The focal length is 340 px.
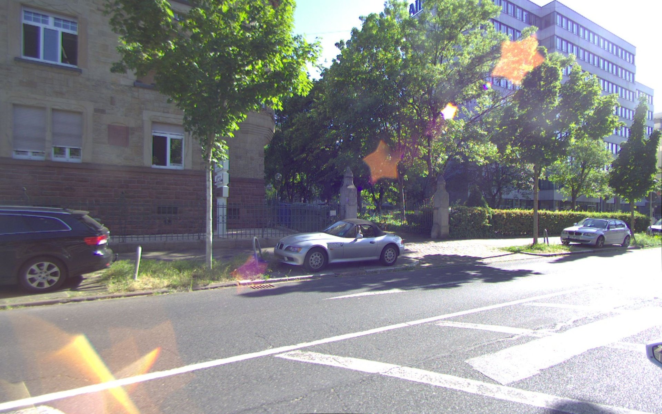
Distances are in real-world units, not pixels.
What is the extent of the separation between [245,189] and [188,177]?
12.3ft

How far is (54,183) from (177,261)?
873 cm

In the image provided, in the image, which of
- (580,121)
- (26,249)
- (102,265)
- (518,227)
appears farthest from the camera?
(518,227)

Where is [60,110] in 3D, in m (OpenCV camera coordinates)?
(-10.55, -3.66, 13.14)

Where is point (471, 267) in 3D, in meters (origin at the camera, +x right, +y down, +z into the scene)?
(3.99, 1.63, 9.84)

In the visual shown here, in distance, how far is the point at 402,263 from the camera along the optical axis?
10103 millimetres

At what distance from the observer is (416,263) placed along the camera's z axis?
33.9 feet

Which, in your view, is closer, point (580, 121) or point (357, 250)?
point (357, 250)

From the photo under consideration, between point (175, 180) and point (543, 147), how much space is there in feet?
55.1

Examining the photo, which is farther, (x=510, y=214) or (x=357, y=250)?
(x=510, y=214)

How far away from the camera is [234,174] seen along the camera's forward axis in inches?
719

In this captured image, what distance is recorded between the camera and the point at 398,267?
9.76m

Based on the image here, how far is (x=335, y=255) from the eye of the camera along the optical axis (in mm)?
9124

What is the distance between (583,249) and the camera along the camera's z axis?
1554 centimetres

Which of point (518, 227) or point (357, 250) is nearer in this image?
point (357, 250)

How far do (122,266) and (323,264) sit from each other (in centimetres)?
480

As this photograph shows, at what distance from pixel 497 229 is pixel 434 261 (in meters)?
12.0

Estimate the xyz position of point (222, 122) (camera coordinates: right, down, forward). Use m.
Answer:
(-2.68, -2.01, 8.18)

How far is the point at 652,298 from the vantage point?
5863 mm

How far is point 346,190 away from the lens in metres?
15.0

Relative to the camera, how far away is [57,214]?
653 centimetres

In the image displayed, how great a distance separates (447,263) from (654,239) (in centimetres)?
1830

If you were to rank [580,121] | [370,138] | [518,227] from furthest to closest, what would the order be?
[518,227] > [370,138] > [580,121]
